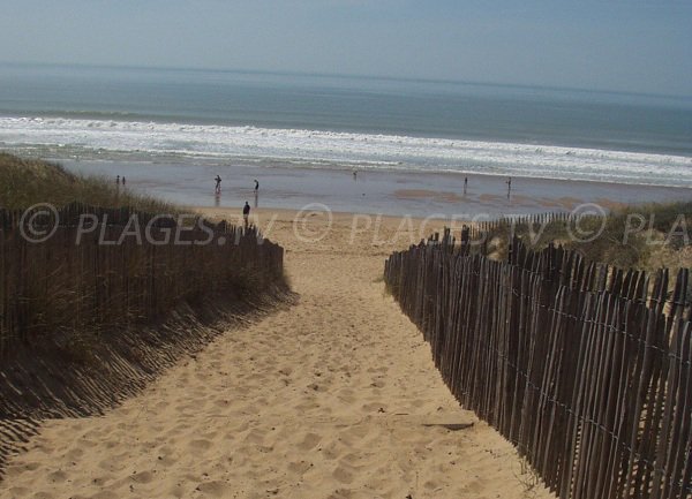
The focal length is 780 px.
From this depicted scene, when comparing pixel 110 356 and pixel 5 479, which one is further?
pixel 110 356

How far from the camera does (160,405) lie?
6664mm

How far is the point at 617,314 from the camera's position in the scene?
412 cm

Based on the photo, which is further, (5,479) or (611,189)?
(611,189)

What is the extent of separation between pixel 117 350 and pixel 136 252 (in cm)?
129

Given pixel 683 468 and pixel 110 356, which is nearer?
pixel 683 468

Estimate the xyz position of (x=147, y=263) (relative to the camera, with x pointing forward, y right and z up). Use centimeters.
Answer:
(870, -222, -15)

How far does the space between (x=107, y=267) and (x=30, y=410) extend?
7.18 ft

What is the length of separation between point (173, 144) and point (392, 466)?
4770 cm

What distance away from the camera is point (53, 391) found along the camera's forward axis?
6336 mm

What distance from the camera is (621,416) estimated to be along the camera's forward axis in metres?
4.07

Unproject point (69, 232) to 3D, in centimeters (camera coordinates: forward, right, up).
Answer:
(739, -262, 16)

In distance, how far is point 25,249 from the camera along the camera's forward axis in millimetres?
6676

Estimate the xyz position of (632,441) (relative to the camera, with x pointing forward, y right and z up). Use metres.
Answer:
(3.95, 1.45, -0.97)

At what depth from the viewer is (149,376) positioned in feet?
24.6

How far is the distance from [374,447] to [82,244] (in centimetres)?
359

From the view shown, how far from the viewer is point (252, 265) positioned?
12.3 meters

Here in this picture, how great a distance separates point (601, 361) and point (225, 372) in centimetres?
459

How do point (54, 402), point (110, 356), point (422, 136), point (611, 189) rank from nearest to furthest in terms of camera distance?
1. point (54, 402)
2. point (110, 356)
3. point (611, 189)
4. point (422, 136)

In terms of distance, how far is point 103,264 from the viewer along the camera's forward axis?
7.78m

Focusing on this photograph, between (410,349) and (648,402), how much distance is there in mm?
5793

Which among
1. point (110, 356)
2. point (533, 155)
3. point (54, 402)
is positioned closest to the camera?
point (54, 402)

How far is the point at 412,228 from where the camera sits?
88.3 feet
